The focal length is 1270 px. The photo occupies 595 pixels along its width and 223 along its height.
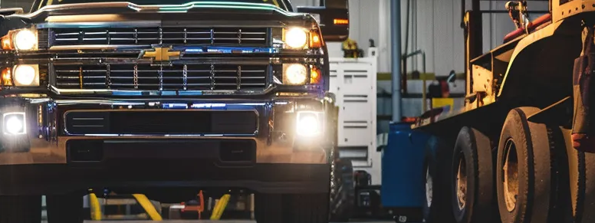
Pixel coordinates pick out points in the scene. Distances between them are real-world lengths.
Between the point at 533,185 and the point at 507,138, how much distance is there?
74 centimetres

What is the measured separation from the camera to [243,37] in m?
8.27

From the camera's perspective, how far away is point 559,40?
9222mm

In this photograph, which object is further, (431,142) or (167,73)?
(431,142)

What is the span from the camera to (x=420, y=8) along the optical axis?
25943 millimetres

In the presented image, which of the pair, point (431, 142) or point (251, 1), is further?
point (431, 142)

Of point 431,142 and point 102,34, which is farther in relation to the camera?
point 431,142

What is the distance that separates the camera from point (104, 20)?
26.7 feet

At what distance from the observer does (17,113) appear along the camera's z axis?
797cm

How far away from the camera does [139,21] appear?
26.8 ft

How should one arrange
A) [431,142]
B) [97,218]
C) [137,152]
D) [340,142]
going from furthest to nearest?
[340,142], [97,218], [431,142], [137,152]

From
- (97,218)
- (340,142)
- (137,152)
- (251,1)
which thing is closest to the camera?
(137,152)

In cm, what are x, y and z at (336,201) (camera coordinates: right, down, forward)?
(57, 132, 1876)

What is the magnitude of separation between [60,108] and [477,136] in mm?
4848

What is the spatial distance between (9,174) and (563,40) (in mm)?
3994

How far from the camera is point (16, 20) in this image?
6521mm

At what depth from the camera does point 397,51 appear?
24.8m

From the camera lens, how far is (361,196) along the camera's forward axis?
65.9ft

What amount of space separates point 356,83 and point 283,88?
592 inches

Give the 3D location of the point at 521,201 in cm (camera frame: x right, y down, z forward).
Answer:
(163, 67, 961)

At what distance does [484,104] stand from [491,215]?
142 centimetres

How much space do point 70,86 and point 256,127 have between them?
122 cm

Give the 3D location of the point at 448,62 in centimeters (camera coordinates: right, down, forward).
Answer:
(299, -98, 2604)
